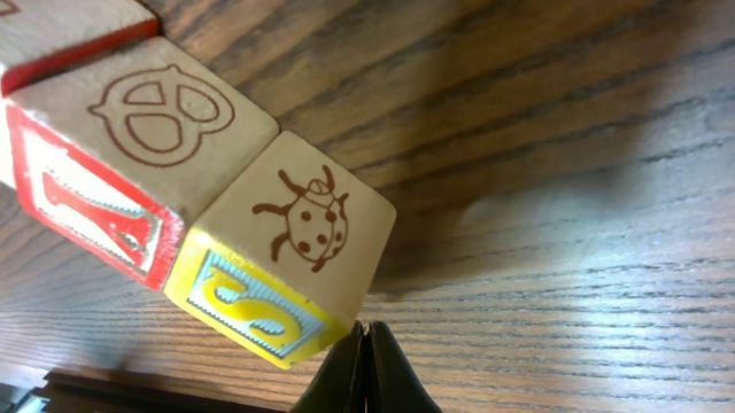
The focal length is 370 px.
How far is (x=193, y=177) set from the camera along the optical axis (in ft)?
0.198

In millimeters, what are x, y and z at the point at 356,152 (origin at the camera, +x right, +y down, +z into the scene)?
(-2, -11, 76)

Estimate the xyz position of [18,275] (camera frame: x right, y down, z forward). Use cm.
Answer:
(-17.8, 3.7, 19.1)

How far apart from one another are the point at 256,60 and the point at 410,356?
3.78 inches

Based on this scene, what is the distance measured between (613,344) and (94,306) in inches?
8.58

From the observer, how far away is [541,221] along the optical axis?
0.237ft

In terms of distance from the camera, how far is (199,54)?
0.073 metres

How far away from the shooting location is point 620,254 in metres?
0.071

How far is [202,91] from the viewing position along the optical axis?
0.229 ft

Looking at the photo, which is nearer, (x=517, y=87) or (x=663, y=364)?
(x=517, y=87)

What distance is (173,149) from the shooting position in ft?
0.200

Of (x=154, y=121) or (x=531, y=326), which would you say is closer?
(x=154, y=121)

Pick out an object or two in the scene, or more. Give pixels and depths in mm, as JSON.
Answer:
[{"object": "ladybird block", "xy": [306, 218], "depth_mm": 68}, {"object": "pretzel block", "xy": [155, 116], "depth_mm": 62}]

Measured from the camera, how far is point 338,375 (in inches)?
2.57

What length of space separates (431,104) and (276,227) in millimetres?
34

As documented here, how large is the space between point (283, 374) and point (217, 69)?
0.441ft

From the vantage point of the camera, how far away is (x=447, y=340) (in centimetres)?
10.6
